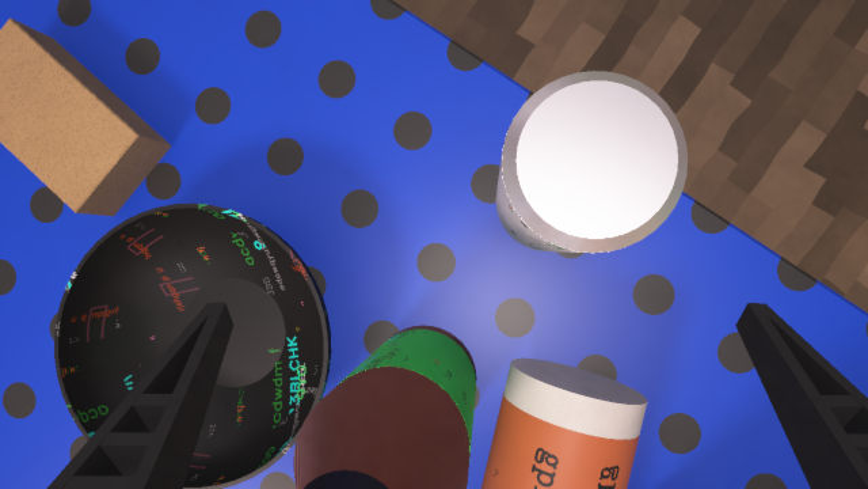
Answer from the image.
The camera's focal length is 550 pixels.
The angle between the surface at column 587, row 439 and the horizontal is 6 degrees.
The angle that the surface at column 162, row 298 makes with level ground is 37 degrees.
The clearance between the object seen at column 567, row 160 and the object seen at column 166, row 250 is 3.6 inches.
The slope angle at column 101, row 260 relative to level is 78 degrees.
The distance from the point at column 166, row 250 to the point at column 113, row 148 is 2.3 inches.
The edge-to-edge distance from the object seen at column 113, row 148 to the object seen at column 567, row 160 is 7.2 inches.
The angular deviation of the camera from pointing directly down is 6 degrees.
